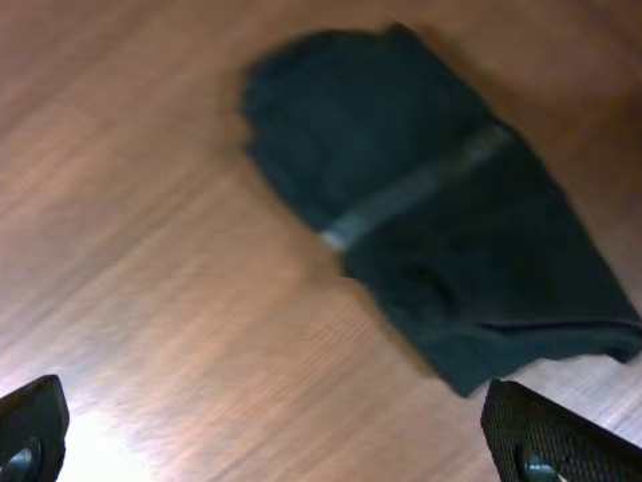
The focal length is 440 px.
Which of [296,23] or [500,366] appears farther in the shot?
[296,23]

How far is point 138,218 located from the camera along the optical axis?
0.897 ft

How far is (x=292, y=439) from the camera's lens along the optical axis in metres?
0.260

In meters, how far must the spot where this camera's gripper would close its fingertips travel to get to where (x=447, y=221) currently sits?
0.140

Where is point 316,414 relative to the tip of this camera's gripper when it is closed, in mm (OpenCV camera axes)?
(5, 70, 167)

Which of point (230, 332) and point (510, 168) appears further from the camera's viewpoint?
point (230, 332)

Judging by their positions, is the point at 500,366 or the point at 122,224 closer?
the point at 500,366

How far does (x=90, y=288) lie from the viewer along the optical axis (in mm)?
268

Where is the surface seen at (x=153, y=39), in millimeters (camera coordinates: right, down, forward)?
(-115, -138, 287)

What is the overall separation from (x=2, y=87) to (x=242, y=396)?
0.880 feet

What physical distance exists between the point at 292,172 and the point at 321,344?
0.352ft

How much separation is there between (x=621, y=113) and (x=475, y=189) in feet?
0.471

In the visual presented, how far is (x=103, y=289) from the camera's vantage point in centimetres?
26.8

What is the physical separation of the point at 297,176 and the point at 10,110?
21.6cm

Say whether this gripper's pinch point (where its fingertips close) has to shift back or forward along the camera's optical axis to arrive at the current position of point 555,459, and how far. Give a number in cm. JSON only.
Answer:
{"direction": "back", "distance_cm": 1.8}

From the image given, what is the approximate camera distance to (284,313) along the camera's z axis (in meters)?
0.268

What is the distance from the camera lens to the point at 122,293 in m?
0.268

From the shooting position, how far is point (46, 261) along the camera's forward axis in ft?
0.885

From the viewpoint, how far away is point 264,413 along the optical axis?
0.261 metres

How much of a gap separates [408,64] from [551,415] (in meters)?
0.198

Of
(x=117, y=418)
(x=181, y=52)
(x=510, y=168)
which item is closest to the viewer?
(x=510, y=168)

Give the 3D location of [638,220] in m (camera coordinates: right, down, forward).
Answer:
(0.190, -0.013, 0.275)

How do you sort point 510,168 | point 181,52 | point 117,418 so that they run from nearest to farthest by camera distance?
point 510,168 < point 117,418 < point 181,52

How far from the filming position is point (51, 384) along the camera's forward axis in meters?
0.084

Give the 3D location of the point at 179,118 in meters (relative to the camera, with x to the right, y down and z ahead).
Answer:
(-0.094, -0.081, 0.281)

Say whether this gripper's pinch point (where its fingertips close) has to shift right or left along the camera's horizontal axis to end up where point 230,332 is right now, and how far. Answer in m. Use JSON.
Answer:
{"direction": "left", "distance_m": 0.048}

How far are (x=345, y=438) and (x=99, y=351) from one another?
16.2 cm
